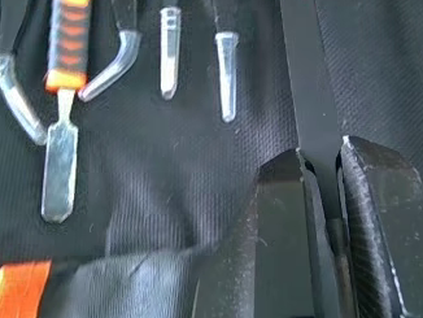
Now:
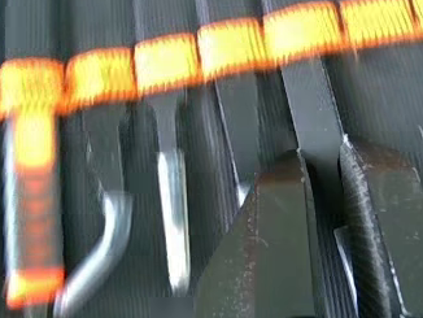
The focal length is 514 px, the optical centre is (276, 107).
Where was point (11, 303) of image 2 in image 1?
[48, 88]
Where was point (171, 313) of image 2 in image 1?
[160, 108]
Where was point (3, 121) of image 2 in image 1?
out of view
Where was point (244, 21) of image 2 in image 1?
out of view
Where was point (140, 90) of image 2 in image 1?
out of view
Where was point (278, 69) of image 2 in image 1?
out of view
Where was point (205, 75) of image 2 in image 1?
out of view
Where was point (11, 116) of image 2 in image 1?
out of view
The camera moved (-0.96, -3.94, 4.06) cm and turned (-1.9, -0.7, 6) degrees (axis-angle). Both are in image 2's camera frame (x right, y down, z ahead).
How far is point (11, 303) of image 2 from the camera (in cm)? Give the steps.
In image 1: (48, 88)
Lens distortion: too large to triangulate
Depth ≈ 9.4 cm
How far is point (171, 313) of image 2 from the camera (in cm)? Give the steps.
In image 1: (160, 108)
Lens distortion: small
Without the rotation = (160, 108) rotated by (1.9, 0.7, -6) degrees = (166, 103)
Shift in y = 103 - 313 = -210 px
Pixels from centre = 103 - 107 = -4 px
Depth = (focal length · move down - pixels from centre · move ahead) / shift = (514 · (-3.94) - (-4) · 4.06) / (-210) = (-2025.16 - (-16.24)) / (-210) = -2008.92 / (-210) = 9.6 cm
